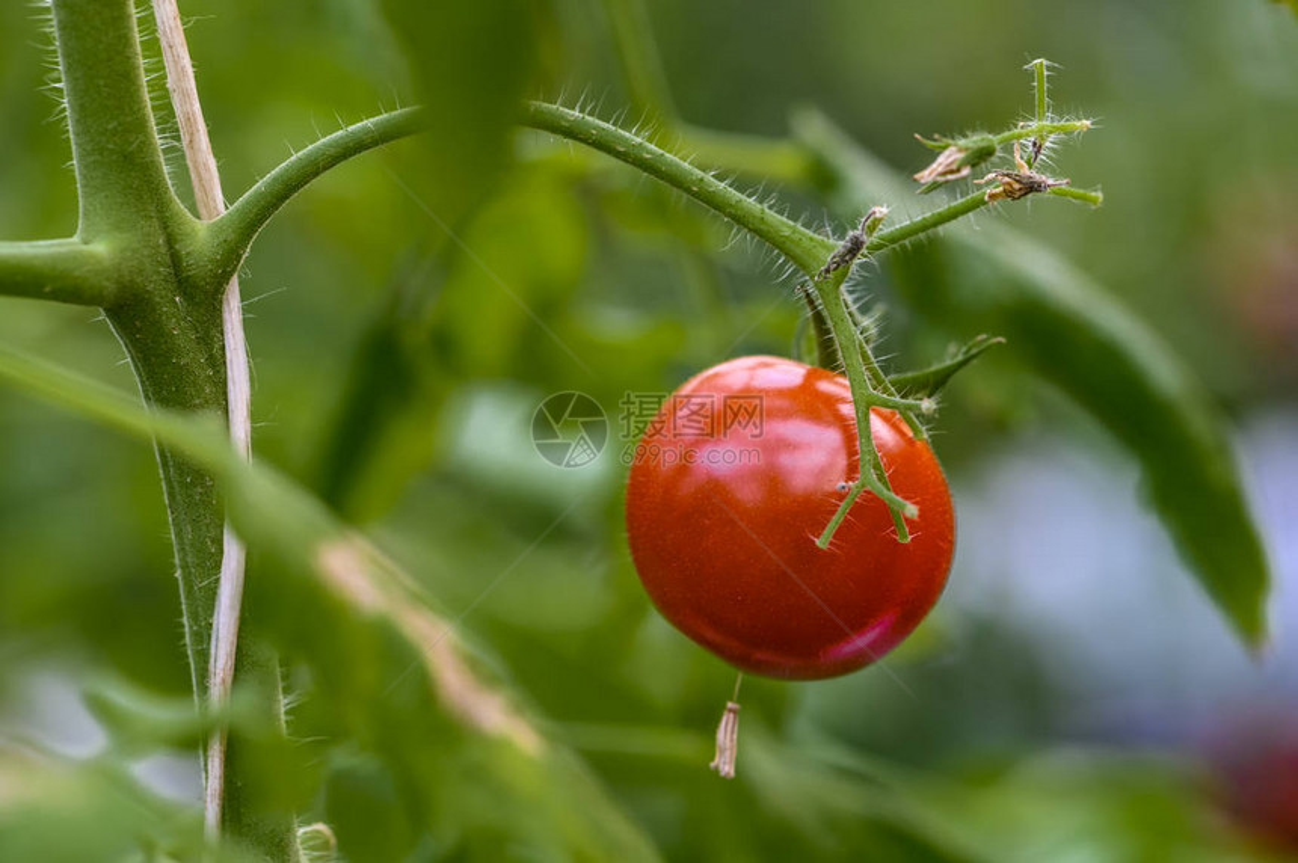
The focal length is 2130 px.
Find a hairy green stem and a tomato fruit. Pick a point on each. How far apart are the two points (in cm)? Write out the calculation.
Hairy green stem: pixel (687, 181), depth ≈ 17.8 cm
Tomato fruit: pixel (772, 516), depth ≈ 19.3 cm
Offset in the image plane ≈ 3.0 cm
Depth offset = 19.3 − 17.8 = 1.5 cm
Total distance = √(offset in the image plane² + depth offset²) = √(3.0² + 1.5²) = 3.4 cm
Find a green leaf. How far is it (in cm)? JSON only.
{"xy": [1081, 368], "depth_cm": 26.4}
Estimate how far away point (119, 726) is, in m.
0.193
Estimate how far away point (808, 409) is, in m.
0.195
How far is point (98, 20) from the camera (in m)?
0.172
